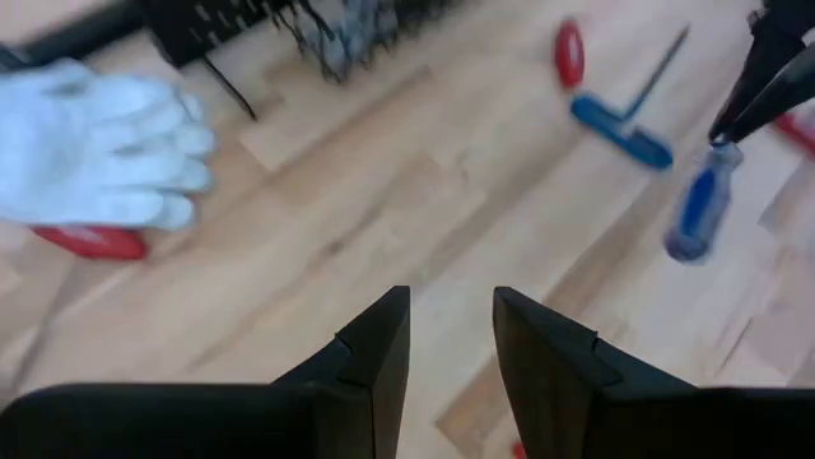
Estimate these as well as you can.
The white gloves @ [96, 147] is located 35.1 centimetres from the end effector's fingertips.
